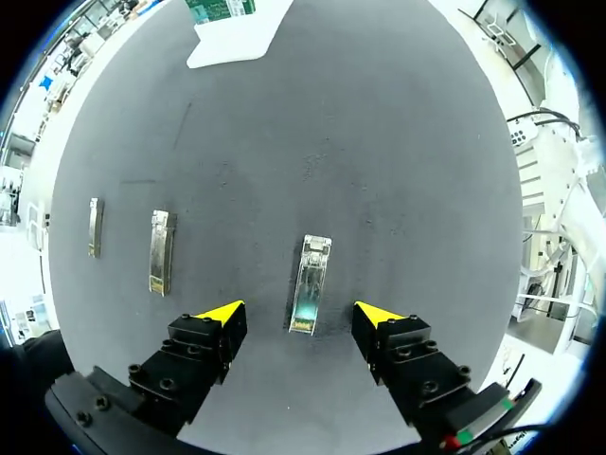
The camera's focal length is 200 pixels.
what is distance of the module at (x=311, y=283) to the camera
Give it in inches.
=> about 4.4 in
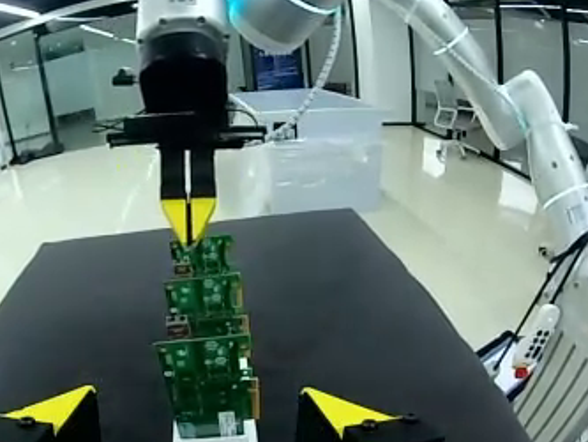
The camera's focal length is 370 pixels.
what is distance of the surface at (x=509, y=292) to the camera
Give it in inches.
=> about 74.8 in
